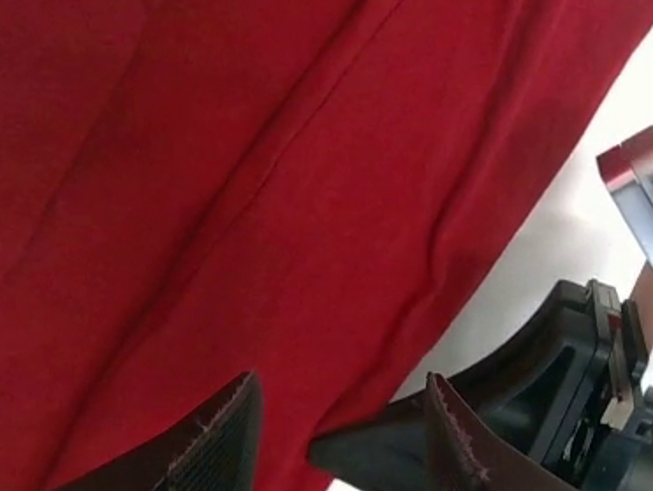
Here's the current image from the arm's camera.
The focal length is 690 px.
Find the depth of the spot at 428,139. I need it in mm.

249 millimeters

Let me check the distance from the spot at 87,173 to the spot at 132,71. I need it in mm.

30 millimeters

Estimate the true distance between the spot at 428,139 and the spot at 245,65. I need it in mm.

75 millimeters

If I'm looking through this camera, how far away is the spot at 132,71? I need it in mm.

192 millimeters

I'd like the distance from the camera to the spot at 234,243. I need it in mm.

224 millimeters

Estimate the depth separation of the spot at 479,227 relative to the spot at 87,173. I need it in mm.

84 millimeters

